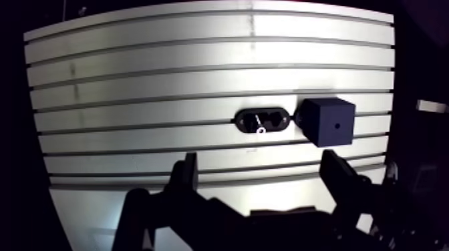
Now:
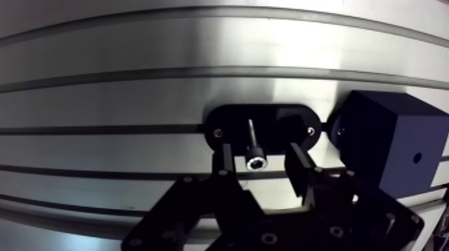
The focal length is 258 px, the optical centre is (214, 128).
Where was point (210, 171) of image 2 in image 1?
[237, 142]
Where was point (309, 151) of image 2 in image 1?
[285, 130]
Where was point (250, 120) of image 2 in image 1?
[256, 115]
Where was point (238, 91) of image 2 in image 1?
[249, 102]
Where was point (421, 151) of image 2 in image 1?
[339, 122]
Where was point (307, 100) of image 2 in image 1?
[282, 105]
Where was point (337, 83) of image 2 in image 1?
[296, 95]
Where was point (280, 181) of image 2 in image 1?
[273, 148]
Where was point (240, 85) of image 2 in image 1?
[250, 99]
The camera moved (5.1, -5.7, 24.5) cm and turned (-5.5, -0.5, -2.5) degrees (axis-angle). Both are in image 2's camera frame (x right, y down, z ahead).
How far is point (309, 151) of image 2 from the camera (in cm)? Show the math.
Match in image 1: (285, 130)
Lens distortion: small
Without the rotation = (285, 130) rotated by (5.5, 0.5, 2.5) degrees = (288, 108)
Parallax in y = 108 - 151 = -43 px
Pixels from centre = 108 - 128 = -20 px
Depth = (focal length * move down - pixels from centre * move ahead) / parallax = (258 * (-5.7) - (-20) * 24.5) / (-43) = (-1470.6 - (-490)) / (-43) = -980.6 / (-43) = 22.8 cm
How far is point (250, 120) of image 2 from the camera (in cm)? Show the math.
Match in image 1: (256, 115)
Lens distortion: small
Without the rotation = (256, 115) rotated by (5.5, 0.5, 2.5) degrees = (260, 92)
Parallax in y = 92 - 120 = -28 px
Pixels from centre = 92 - 128 = -36 px
Depth = (focal length * move down - pixels from centre * move ahead) / parallax = (258 * (-5.7) - (-36) * 24.5) / (-28) = (-1470.6 - (-882)) / (-28) = -588.6 / (-28) = 21.0 cm
